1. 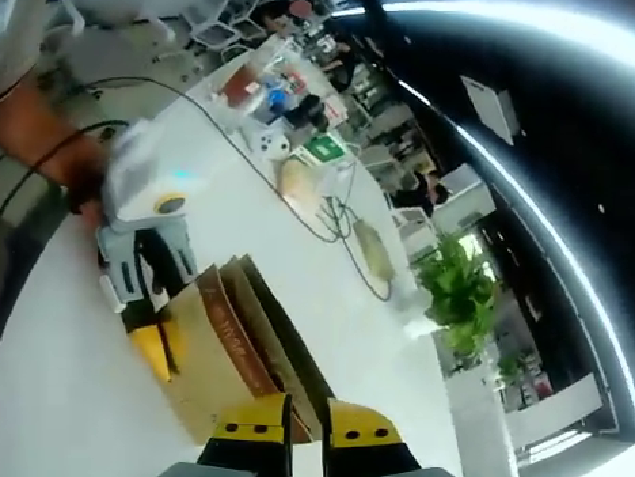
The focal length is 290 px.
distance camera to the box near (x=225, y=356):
6.4 inches
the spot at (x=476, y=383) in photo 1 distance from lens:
92.3 inches
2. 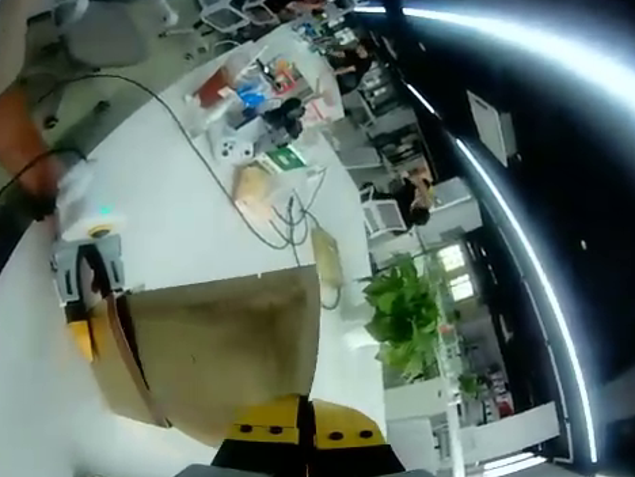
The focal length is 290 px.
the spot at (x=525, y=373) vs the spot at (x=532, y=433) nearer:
The spot at (x=532, y=433)
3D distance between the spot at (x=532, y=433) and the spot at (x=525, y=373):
49.5 inches
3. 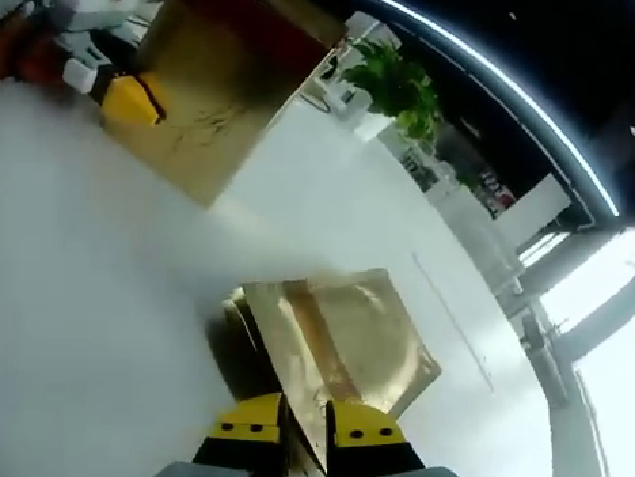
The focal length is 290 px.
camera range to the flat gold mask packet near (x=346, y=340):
7.4 inches
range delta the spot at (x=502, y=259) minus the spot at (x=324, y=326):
31.2 inches
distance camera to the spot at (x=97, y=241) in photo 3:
5.3 inches
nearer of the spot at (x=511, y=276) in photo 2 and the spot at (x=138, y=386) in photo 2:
The spot at (x=138, y=386) in photo 2
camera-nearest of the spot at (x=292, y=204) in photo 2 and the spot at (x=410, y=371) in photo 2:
The spot at (x=410, y=371) in photo 2
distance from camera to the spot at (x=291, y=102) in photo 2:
38.5 inches
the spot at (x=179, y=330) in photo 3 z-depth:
5.6 inches
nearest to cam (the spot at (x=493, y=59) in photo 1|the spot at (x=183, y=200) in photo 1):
The spot at (x=183, y=200) in photo 1
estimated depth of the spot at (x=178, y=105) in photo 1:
18.8 inches
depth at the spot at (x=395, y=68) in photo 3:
26.9 inches
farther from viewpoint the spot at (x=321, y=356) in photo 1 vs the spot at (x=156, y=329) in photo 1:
The spot at (x=321, y=356) in photo 1
